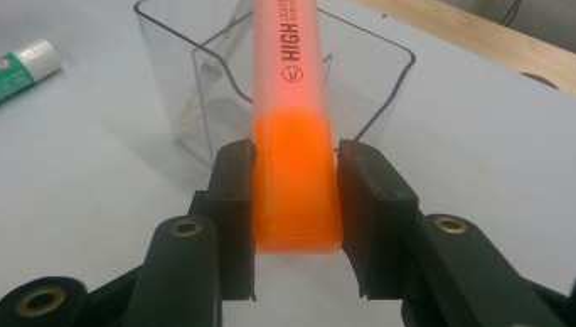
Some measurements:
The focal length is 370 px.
distance from camera to the spot at (256, 275)?
About 20.7 centimeters.

Is the spot at (437, 245) nearer to the point the photo was taken from than the spot at (336, 302)?
Yes.

What's the range from the camera to the spot at (536, 2)?
About 181.5 centimeters.

Please identify which of the spot at (504, 71) and the spot at (538, 251) is nearest the camera.
The spot at (538, 251).

What's the length of the vector from the spot at (538, 251) to the spot at (336, 302)?
About 13.2 centimeters.

Camera distance of the spot at (228, 209)?
About 7.7 centimeters.

